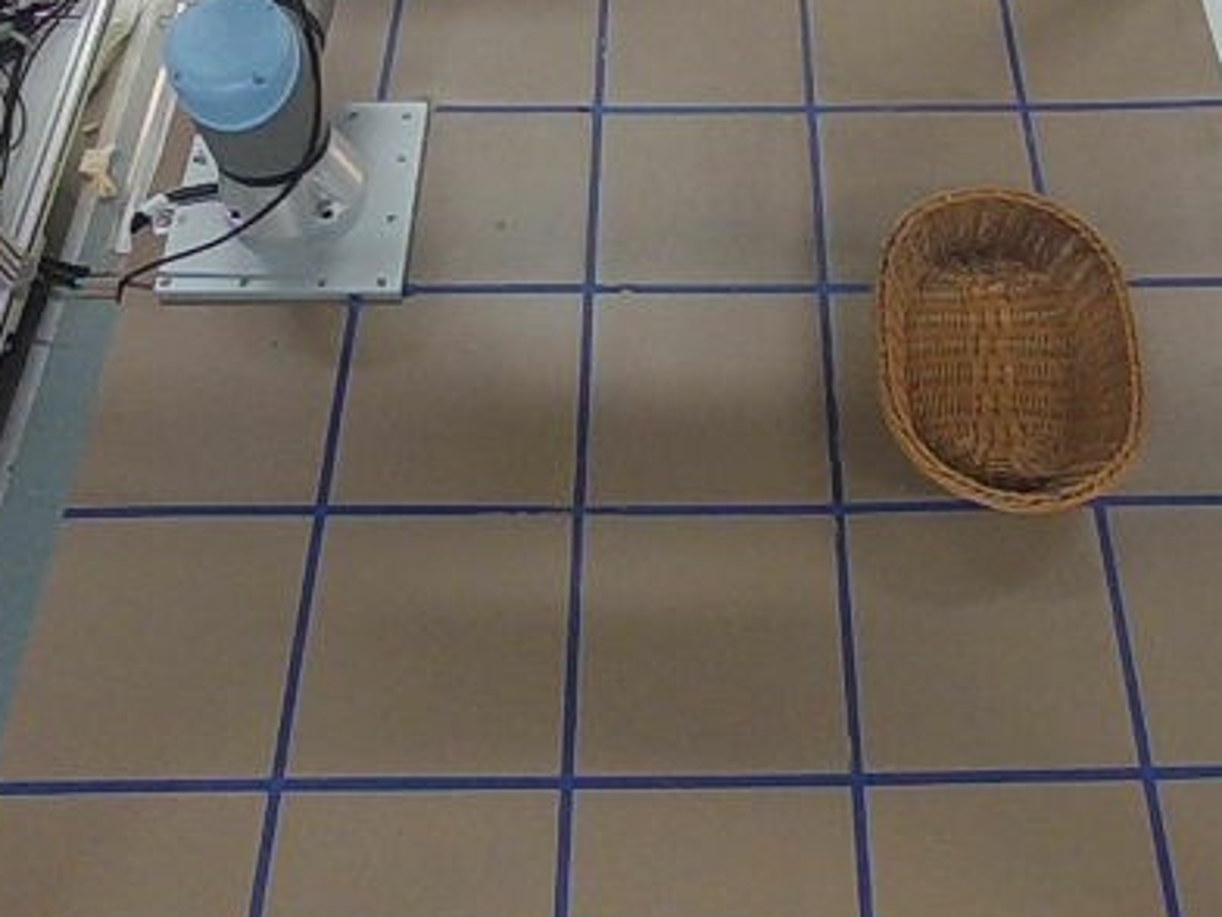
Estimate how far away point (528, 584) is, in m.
1.029
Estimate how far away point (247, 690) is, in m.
0.984
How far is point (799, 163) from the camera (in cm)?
126.1
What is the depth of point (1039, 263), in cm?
116.5
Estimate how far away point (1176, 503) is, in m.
1.059
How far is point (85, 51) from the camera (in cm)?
224.5
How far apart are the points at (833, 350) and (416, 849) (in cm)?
58.5
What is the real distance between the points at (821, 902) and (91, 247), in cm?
190.1
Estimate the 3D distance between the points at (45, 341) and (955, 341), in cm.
171.9
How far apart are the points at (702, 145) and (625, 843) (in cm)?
71.9
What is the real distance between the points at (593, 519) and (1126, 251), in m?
0.621
